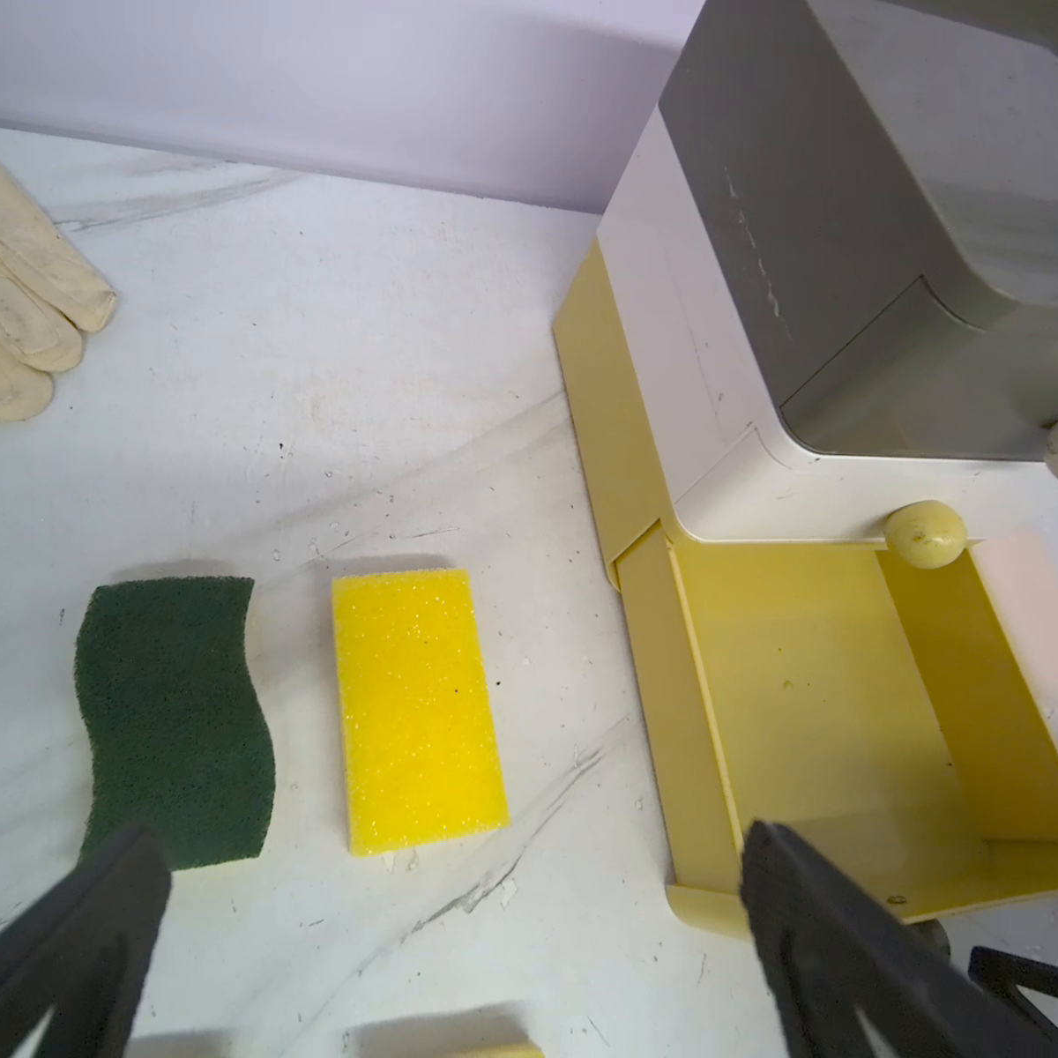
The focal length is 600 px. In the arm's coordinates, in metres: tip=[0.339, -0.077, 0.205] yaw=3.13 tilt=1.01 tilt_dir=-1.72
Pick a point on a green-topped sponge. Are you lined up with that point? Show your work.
Green-topped sponge: at (184, 758)
Where the gripper would land if it went straight down: (363, 875)
Gap right in the image: about -0.076 m
Gap up in the image: about 0.038 m
Image right, in the arm's axes = (cos(yaw), sin(yaw)) = (cos(3.13), sin(3.13)) = (-1.000, 0.012)
Image up, in the arm's axes = (-sin(yaw), cos(yaw)) = (-0.012, -1.000)
Move = gap right * image right + gap up * image up = -0.076 * (-1.000, 0.012) + 0.038 * (-0.012, -1.000) = (0.076, -0.039) m
Target = tip + move = (0.339, -0.077) + (0.076, -0.039) = (0.415, -0.116) m
Length of the move = sqrt(0.076^2 + (-0.039)^2) = 0.085 m
Lined up (within 0.02 m)? 0.085 >= 0.02, so no
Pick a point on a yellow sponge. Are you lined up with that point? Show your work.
Yellow sponge: at (425, 780)
Where the gripper would land if it went straight down: (363, 875)
Gap right in the image: about 0.023 m
Gap up in the image: about 0.033 m
Image right, in the arm's axes = (cos(yaw), sin(yaw)) = (cos(3.13), sin(3.13)) = (-1.000, 0.012)
Image up, in the arm's axes = (-sin(yaw), cos(yaw)) = (-0.012, -1.000)
Move = gap right * image right + gap up * image up = 0.023 * (-1.000, 0.012) + 0.033 * (-0.012, -1.000) = (-0.023, -0.033) m
Target = tip + move = (0.339, -0.077) + (-0.023, -0.033) = (0.316, -0.110) m
Length of the move = sqrt((-0.023)^2 + (-0.033)^2) = 0.040 m
Lined up (within 0.02 m)? 0.040 >= 0.02, so no
